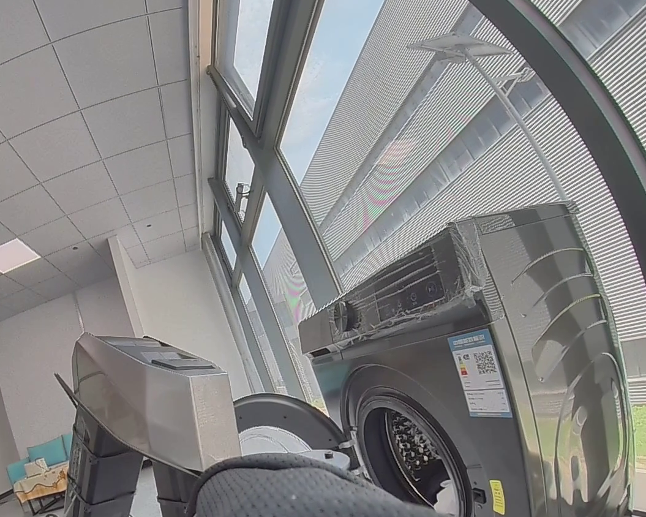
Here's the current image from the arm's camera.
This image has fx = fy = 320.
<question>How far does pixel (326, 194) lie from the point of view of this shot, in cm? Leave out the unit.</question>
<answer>176.5</answer>
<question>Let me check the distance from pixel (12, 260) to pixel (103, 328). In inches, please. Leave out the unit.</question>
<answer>68.3</answer>
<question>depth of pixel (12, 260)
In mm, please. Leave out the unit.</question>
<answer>2665</answer>
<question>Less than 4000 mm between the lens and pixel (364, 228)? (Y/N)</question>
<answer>Y</answer>
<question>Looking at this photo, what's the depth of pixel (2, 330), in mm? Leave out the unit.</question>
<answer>3314</answer>
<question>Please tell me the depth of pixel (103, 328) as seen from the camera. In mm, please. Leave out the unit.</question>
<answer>3927</answer>
